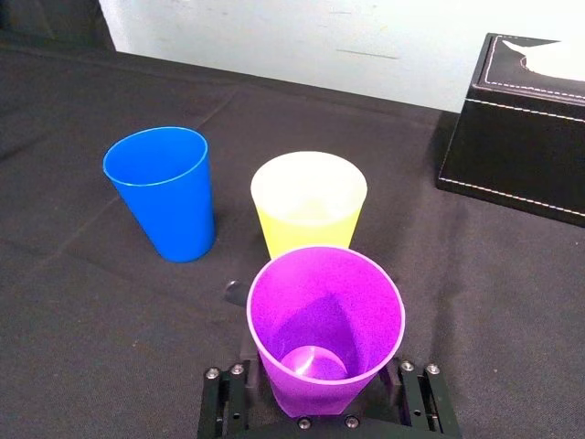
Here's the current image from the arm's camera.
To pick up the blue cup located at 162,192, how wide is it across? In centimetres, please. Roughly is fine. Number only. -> 5
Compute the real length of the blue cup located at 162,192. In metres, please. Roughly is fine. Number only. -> 0.09
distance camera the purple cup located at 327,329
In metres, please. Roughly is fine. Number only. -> 0.19
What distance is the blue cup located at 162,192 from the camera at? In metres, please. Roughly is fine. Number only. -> 0.21
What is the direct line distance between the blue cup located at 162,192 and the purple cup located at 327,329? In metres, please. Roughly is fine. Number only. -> 0.12
